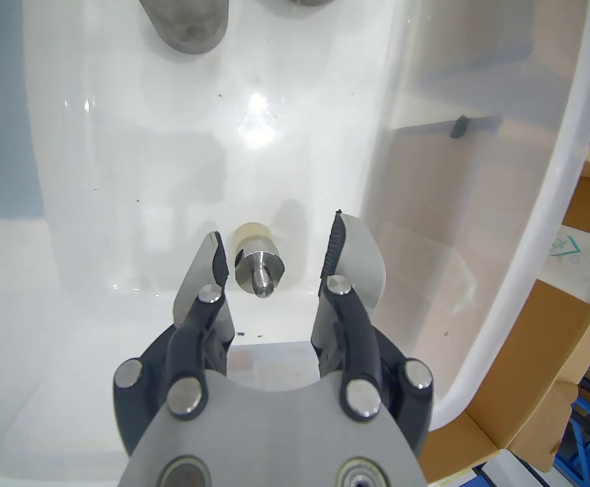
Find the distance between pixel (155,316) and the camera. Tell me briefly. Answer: About 16.0 cm from the camera.
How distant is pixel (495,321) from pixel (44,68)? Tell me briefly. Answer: Just about 23.6 cm.
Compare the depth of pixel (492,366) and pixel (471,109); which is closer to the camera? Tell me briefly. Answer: It's pixel (471,109).
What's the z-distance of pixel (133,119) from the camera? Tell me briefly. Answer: Depth: 11.6 cm.
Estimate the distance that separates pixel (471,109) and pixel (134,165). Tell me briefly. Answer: It's about 17.0 cm.
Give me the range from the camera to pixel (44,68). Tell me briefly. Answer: The camera is 9.5 cm from pixel (44,68).
